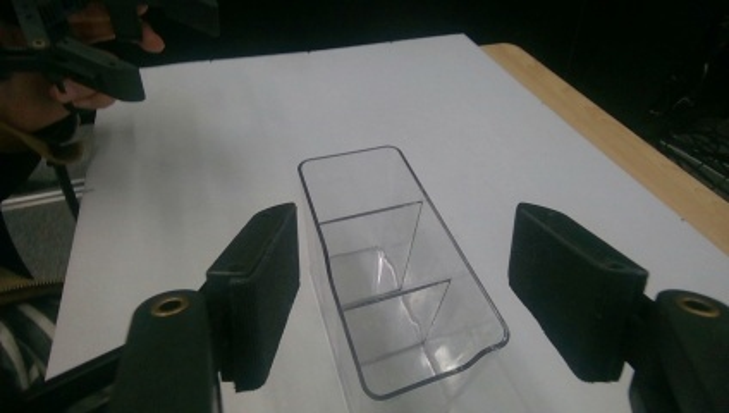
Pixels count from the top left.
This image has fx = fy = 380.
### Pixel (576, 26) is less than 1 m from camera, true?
no

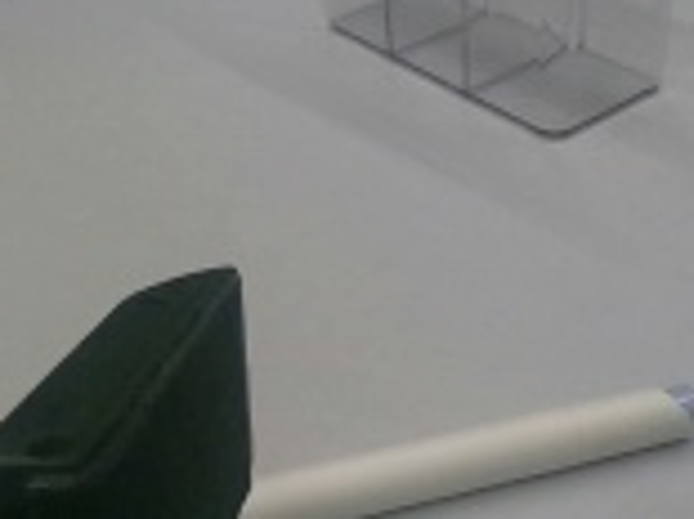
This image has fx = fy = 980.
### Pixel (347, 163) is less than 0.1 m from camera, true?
no

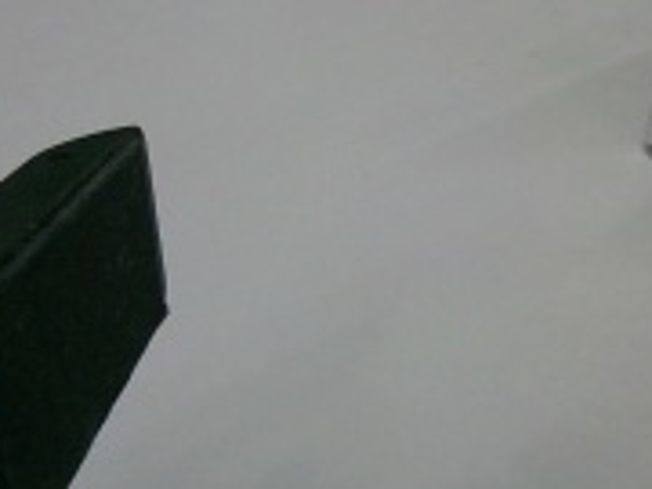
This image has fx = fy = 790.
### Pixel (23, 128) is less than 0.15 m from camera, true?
no

